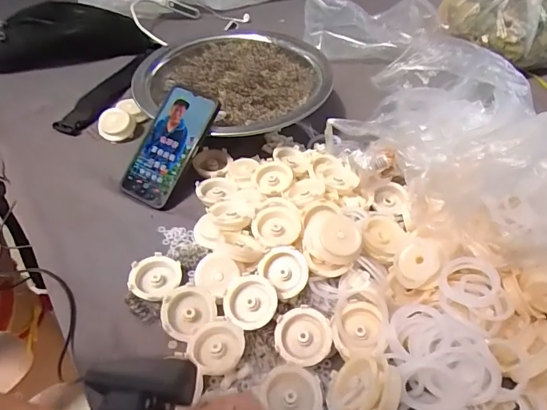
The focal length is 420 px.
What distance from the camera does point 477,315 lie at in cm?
38.7

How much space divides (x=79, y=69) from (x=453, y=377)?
2.593 feet

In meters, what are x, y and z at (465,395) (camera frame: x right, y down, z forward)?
(0.166, 0.165, 0.365)

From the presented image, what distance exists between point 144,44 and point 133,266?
54.6 cm

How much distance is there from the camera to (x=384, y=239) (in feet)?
1.586

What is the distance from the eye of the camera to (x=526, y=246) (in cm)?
41.3

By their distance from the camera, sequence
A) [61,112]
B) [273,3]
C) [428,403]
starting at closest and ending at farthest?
[428,403] → [61,112] → [273,3]

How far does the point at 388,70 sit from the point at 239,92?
231 millimetres

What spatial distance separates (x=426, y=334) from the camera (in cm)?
37.7

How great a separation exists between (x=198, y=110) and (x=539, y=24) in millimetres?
722

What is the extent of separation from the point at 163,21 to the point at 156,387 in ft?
2.991

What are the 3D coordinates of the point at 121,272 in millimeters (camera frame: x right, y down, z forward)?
(-185, 83, 513)

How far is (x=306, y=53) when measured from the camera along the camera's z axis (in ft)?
2.325

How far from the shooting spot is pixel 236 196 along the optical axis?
1.770ft

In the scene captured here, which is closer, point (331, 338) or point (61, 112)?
point (331, 338)

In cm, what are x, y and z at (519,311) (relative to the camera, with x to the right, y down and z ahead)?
(23.9, 10.3, 40.9)

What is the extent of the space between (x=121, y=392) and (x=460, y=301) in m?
0.303

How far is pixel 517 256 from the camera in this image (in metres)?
0.417

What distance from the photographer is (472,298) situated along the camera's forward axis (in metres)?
0.397

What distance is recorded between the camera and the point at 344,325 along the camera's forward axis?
40.8cm

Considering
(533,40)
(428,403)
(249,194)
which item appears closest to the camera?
(428,403)

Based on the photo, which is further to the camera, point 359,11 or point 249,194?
point 359,11

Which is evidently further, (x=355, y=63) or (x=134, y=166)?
(x=355, y=63)
